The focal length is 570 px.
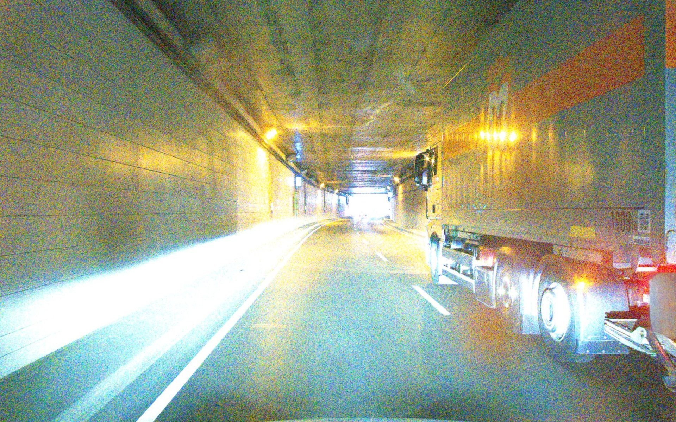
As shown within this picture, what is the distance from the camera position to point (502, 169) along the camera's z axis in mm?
7507

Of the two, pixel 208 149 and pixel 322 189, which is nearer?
pixel 208 149

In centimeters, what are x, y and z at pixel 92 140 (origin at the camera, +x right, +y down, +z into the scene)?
(-268, -68, 606)

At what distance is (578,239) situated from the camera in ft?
17.8

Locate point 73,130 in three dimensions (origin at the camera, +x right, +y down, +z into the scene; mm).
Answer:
(-2679, -727, 5633)

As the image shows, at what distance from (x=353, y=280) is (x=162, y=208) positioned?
502 centimetres

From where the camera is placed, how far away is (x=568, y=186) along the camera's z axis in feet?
18.1

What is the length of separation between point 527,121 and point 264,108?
41.1ft

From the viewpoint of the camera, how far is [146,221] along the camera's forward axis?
309 inches

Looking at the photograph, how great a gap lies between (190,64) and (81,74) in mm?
4336

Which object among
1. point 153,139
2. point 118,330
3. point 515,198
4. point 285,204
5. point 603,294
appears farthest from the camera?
point 285,204

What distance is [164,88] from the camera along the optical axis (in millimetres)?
8760

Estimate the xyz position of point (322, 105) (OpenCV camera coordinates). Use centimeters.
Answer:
(-64, -302, 1764)

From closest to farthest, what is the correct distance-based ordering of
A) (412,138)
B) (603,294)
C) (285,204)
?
1. (603,294)
2. (412,138)
3. (285,204)

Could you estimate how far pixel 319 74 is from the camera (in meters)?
13.7

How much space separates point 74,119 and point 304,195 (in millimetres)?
43640

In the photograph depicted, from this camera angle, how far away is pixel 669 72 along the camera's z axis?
3.88 metres

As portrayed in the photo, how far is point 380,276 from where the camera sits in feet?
43.2

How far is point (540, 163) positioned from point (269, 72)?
337 inches

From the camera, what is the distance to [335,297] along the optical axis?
9.85 metres

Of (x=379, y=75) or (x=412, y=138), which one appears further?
(x=412, y=138)

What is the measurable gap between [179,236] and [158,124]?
1928 millimetres

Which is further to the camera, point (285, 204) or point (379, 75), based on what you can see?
point (285, 204)
